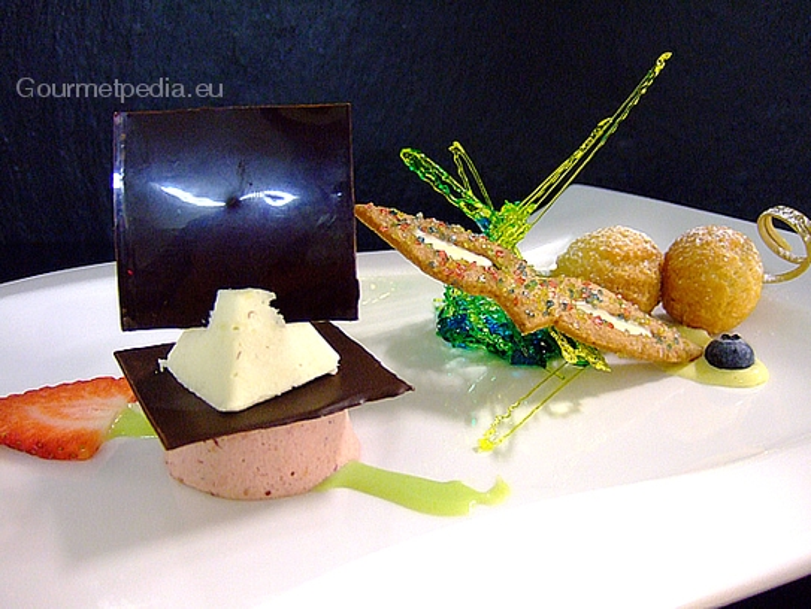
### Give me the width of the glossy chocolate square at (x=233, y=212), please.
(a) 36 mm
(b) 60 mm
(b) 60 mm

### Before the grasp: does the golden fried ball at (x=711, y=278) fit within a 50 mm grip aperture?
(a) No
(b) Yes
(b) Yes

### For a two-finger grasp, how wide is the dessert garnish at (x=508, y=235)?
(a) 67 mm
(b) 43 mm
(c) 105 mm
(a) 67 mm

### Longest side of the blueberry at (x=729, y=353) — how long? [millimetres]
15 mm

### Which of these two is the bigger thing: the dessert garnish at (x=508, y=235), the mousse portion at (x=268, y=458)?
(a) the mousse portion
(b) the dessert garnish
(b) the dessert garnish

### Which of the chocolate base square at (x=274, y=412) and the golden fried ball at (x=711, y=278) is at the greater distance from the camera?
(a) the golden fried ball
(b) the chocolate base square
(a) the golden fried ball

